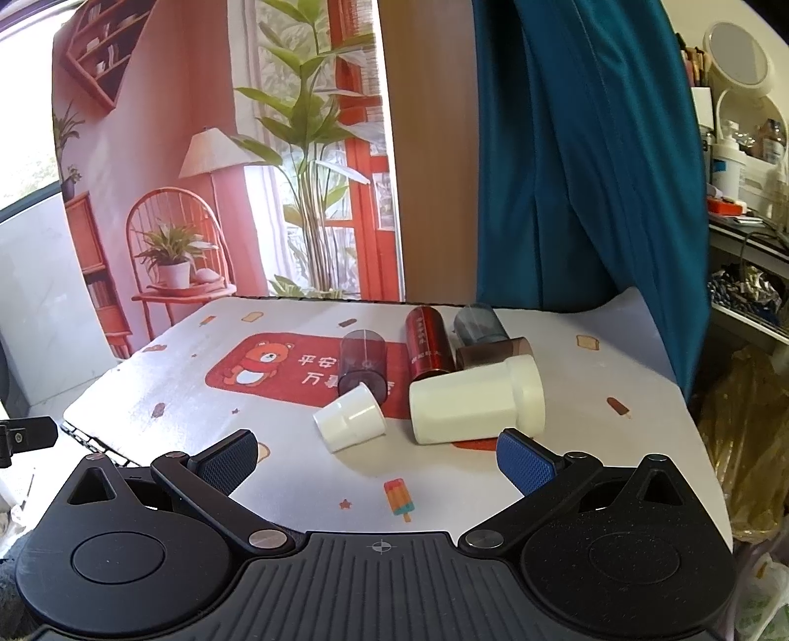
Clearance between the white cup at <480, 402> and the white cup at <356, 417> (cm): 3.0 cm
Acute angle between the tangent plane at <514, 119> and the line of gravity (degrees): 4°
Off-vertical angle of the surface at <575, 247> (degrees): 19°
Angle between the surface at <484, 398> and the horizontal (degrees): 44°
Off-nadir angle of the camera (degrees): 63°
